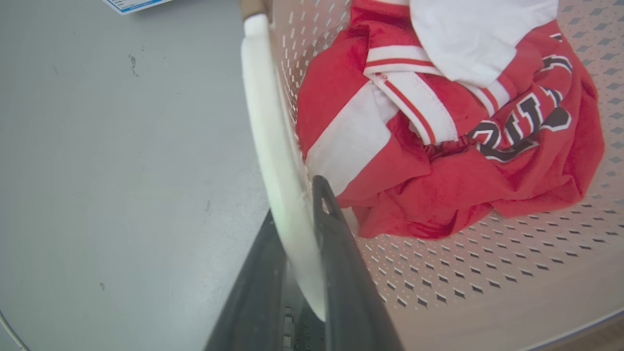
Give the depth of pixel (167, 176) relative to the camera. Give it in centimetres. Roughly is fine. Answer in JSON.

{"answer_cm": 29}

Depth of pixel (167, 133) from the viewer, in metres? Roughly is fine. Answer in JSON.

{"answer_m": 0.29}

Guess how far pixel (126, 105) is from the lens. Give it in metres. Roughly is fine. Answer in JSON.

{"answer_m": 0.28}

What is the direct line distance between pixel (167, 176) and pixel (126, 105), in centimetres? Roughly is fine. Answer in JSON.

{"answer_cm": 10}

